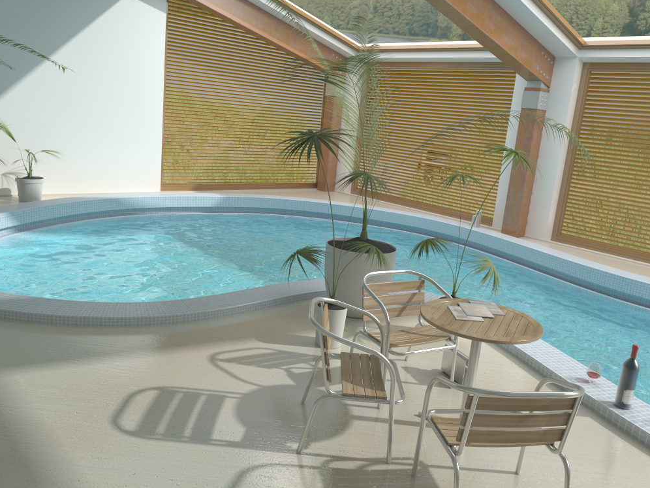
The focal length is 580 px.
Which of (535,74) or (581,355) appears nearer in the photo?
(581,355)

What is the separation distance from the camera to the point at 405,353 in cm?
370

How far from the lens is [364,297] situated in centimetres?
399

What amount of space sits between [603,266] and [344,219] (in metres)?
4.96

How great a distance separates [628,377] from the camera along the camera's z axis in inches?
149

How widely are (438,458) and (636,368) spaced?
5.10 ft

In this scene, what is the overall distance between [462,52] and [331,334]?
9.28m

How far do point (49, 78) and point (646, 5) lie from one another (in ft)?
47.3

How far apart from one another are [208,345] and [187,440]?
1.30 meters

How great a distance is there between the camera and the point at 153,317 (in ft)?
15.3

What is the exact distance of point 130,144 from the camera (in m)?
10.6

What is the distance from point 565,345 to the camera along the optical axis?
5.86 metres

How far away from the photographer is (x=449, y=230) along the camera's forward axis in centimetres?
1042

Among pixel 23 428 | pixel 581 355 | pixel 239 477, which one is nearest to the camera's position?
pixel 239 477

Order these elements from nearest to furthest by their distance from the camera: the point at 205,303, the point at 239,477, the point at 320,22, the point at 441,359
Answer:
1. the point at 239,477
2. the point at 441,359
3. the point at 205,303
4. the point at 320,22

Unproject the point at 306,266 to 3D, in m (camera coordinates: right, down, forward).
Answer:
(-0.25, 0.30, 7.90)

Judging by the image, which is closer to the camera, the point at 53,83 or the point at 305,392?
the point at 305,392

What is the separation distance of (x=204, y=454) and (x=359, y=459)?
83 centimetres

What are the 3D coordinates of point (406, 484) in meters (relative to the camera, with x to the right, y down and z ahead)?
(0.42, 1.22, 2.94)

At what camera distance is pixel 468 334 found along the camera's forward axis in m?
3.08

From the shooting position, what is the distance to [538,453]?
334 centimetres

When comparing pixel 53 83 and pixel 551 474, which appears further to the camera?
pixel 53 83

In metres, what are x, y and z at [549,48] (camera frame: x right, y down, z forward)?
(3.60, -3.15, 9.28)
